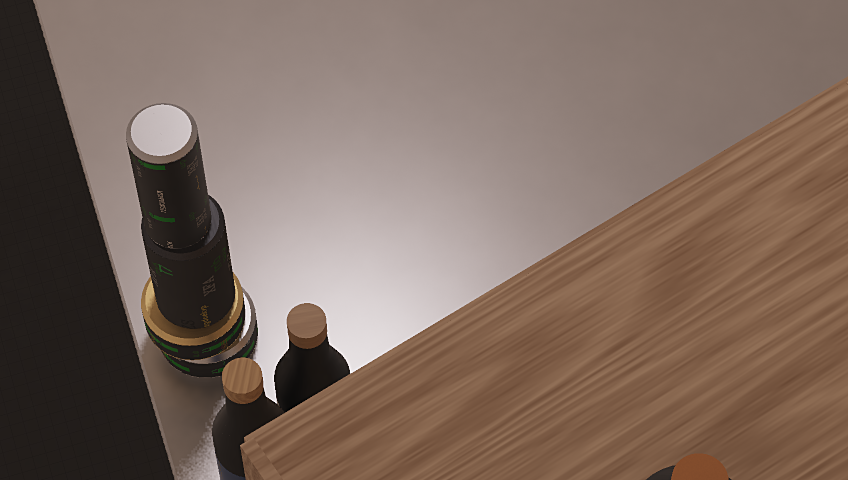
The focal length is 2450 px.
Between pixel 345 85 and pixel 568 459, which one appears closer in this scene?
pixel 568 459

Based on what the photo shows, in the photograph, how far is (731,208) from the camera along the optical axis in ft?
5.249

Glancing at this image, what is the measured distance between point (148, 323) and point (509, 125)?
39.0cm

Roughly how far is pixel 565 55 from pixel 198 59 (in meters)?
0.335

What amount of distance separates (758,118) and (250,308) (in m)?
0.495

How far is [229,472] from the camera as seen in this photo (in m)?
1.908

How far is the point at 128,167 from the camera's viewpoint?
218.2cm

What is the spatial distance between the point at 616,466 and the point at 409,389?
0.138 meters

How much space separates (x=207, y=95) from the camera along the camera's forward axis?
221.9 cm

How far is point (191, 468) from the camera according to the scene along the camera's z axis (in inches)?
80.08

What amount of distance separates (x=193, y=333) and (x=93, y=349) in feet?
3.376

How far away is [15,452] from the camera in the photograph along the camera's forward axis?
9.688 feet

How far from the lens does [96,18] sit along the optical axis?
2263mm

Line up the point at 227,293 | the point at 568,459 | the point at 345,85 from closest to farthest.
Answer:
the point at 568,459 < the point at 227,293 < the point at 345,85

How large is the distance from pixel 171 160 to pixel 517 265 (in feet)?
1.402

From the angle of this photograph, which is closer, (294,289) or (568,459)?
(568,459)

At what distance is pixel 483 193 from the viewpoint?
2165 mm

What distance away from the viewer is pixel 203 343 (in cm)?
201.8

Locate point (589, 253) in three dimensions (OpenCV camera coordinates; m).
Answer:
(0.107, 0.009, 1.584)

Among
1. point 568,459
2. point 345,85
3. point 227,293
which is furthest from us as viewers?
point 345,85

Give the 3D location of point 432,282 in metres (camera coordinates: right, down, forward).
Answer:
(0.007, 0.037, 2.121)

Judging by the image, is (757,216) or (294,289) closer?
(757,216)

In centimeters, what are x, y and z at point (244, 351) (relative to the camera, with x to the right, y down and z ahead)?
(-15.1, 9.4, 206.4)
